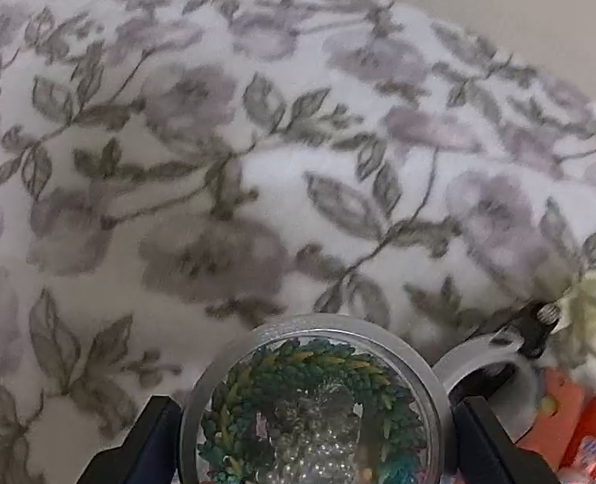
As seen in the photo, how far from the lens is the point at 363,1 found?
368 millimetres

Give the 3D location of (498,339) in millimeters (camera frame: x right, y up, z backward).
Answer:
(88, -42, -195)

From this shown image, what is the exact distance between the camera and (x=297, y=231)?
0.257m

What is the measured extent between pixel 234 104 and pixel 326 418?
9.21 inches

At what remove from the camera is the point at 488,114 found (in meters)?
0.319

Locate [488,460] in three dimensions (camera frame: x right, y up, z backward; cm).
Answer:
(3.9, -4.4, -8.5)

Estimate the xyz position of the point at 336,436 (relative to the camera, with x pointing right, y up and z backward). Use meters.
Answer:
(0.009, -0.046, -0.108)

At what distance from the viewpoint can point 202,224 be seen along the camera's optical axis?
0.832ft

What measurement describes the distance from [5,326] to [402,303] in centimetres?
20.7

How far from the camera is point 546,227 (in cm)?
27.4

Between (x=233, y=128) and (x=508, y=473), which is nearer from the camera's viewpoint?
(x=508, y=473)

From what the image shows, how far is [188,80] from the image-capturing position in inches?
11.99

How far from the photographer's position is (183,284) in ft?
0.775

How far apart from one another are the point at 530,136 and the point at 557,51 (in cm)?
11.1

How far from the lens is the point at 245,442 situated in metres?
0.103

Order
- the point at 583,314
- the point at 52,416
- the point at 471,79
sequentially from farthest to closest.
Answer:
the point at 471,79 > the point at 583,314 > the point at 52,416

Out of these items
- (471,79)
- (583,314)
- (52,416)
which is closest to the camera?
(52,416)

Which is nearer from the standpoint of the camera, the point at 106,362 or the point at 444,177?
the point at 106,362

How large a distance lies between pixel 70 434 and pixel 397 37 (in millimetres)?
347

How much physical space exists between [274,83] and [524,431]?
10.04 inches

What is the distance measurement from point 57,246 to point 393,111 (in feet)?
0.738

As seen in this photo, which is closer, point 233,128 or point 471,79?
point 233,128

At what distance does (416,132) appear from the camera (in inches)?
11.86
